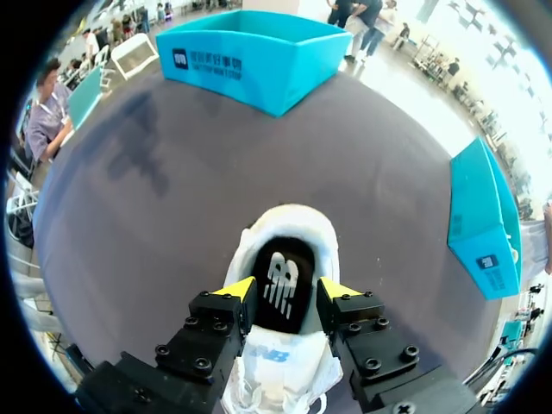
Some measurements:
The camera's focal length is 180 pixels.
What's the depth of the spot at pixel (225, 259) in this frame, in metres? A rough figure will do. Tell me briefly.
The depth of the spot at pixel (225, 259) is 0.20 m.
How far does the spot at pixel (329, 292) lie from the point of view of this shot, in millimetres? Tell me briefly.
The depth of the spot at pixel (329, 292) is 90 mm.
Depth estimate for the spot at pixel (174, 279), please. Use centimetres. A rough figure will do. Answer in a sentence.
The spot at pixel (174, 279) is at a depth of 18 cm.
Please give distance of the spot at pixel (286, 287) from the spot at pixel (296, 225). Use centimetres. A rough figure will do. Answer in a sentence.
A string stretched from the spot at pixel (286, 287) to the spot at pixel (296, 225) would measure 7 cm.
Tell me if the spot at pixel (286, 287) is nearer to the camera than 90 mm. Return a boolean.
false
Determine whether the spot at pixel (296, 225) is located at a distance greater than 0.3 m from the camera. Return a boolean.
false
